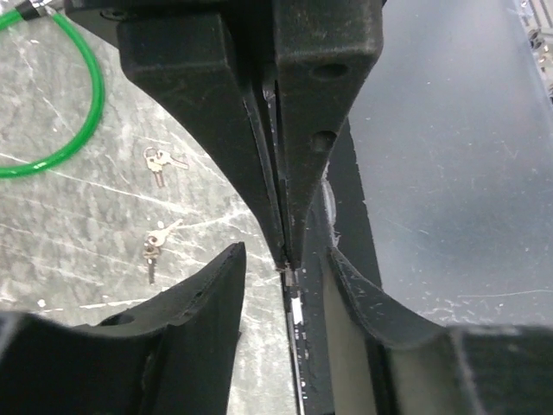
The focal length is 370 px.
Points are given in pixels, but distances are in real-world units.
**Give me the direct distance from the spot at <448, 37> to the spot at <384, 135>.**
About 0.248 m.

**Work out how far the spot at <384, 135> is from the camera's viewpoint.**
0.534 m or so.

**please estimate depth for the spot at <509, 85>**
It's roughly 0.612 m from the lens.

**In this picture, how far from the camera is the spot at <417, 244>?**
Its depth is about 0.490 m.

**Where along the depth axis is the spot at <290, 335>, counting from the camera?**
Approximately 0.431 m.

**Estimate the distance from the camera to the spot at <308, 44>.**
Around 0.069 m.

**Is the spot at <448, 37> out past 0.3 m from the camera? (yes/no)**
Yes

**quick q: the spot at <471, 307> under 0.24 m from the cam? (yes/no)**
No

